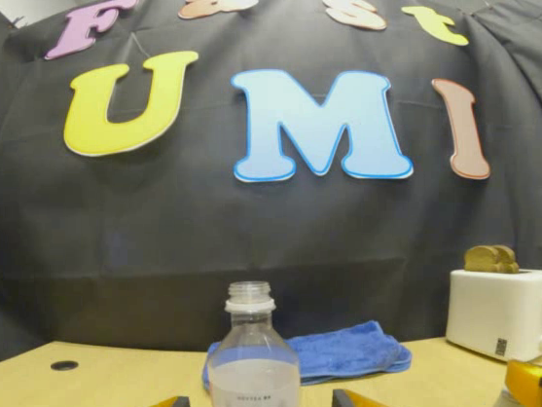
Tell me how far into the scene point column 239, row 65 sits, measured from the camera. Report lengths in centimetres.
71.0 cm
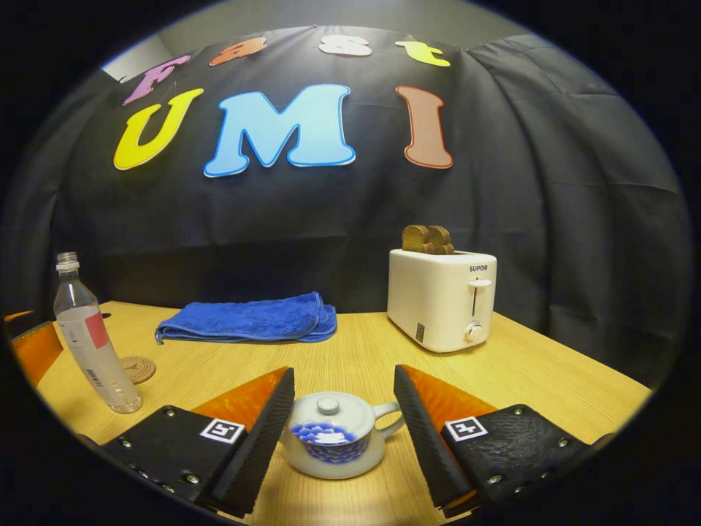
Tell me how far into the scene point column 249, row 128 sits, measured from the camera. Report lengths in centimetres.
42.7 cm
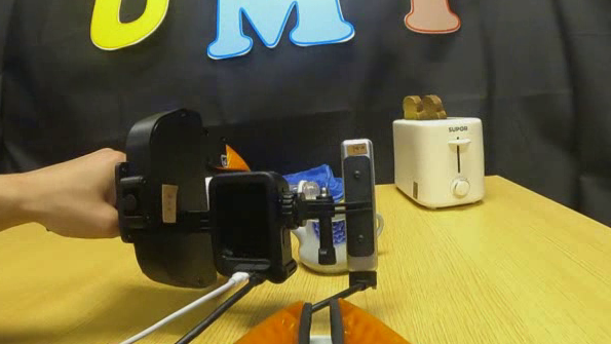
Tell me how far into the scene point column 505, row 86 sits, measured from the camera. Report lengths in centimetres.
66.8 cm
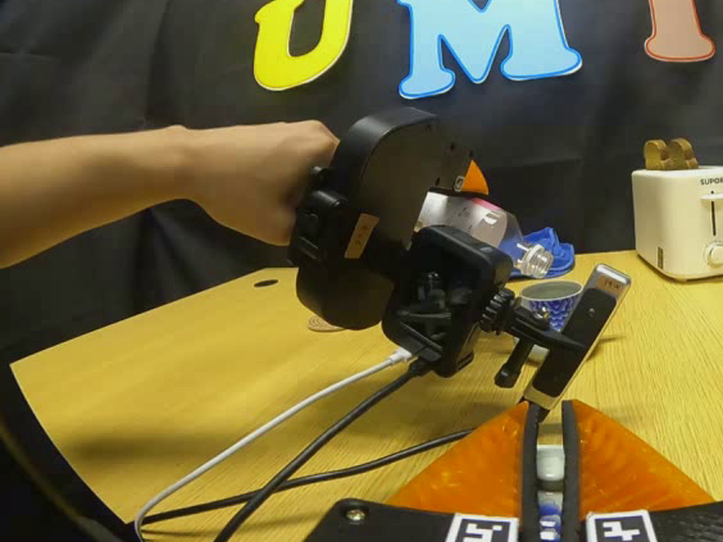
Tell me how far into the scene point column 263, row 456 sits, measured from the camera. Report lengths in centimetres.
26.5 cm
